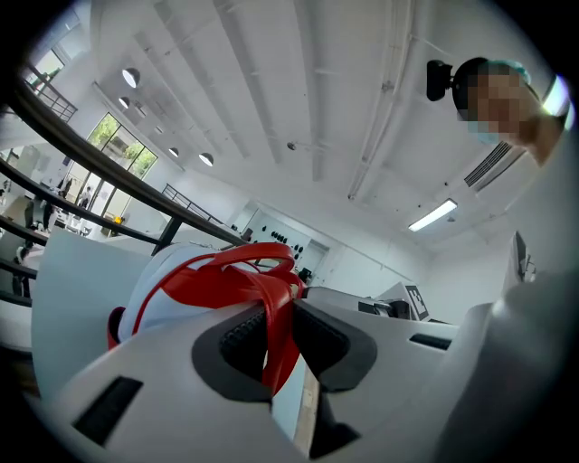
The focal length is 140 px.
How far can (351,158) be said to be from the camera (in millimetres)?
2836

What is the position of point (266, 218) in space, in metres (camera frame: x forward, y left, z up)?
(6.462, 1.069, 0.627)

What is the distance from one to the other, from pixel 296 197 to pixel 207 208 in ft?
11.710

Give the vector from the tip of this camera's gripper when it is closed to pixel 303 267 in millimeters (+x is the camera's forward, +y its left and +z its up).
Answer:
(5647, -631, -1499)

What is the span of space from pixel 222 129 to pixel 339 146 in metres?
4.044

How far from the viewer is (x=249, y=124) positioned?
3449mm

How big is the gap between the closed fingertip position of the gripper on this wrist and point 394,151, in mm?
3134

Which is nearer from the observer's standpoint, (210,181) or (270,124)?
(270,124)

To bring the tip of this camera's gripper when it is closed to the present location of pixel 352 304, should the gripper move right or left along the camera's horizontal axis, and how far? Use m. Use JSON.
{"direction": "right", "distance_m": 0.065}

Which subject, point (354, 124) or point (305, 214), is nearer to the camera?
point (354, 124)

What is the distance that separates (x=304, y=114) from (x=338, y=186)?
229.6 cm

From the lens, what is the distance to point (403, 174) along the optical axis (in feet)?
7.250

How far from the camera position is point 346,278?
3328 mm

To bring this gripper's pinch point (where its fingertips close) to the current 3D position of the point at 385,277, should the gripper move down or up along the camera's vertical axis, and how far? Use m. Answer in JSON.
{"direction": "down", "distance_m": 1.177}

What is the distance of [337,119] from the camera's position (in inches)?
85.82

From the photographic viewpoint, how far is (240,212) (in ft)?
16.353

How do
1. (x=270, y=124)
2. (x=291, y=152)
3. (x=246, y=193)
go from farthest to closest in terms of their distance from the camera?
(x=246, y=193)
(x=291, y=152)
(x=270, y=124)

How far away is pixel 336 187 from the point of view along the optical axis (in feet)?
13.382

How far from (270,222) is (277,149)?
10.778 feet

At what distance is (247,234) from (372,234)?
12.139 ft

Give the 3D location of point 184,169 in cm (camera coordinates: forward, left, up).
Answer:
(599.1, 570.0, 338.4)

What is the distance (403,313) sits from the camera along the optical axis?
0.117 metres

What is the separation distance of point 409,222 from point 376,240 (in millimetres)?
1073

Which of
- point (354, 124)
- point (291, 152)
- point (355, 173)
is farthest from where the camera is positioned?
point (291, 152)

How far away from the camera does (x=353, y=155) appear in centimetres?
275.1

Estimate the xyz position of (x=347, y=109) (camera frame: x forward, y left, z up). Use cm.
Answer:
(188.0, -107.9, 222.4)

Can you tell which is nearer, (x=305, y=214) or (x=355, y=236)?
(x=355, y=236)
